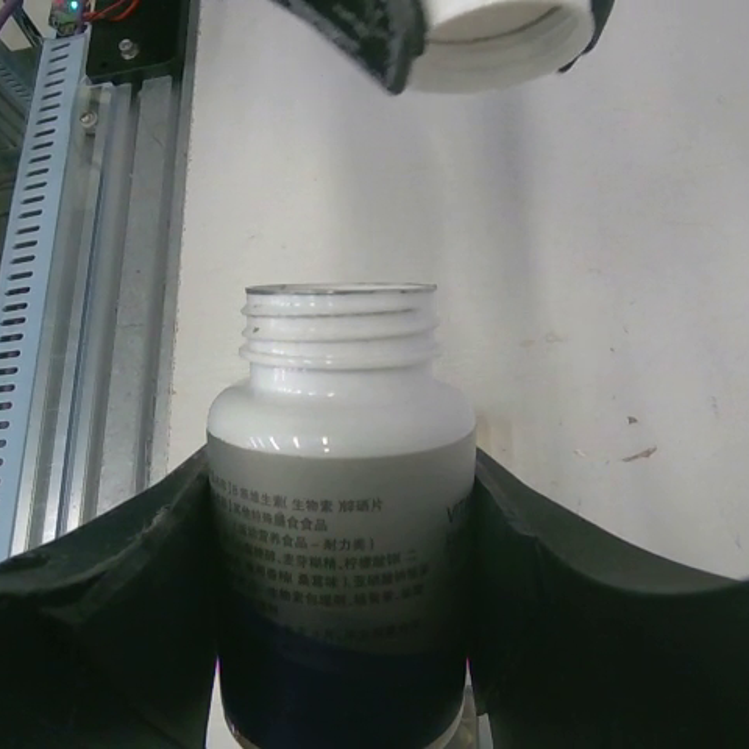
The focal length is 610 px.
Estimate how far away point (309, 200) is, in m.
0.351
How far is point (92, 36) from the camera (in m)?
0.426
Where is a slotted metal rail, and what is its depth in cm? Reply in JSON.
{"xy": [22, 312], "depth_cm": 37.0}
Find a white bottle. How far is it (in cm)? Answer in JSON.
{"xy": [340, 532], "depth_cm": 9.4}
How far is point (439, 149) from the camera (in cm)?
34.5
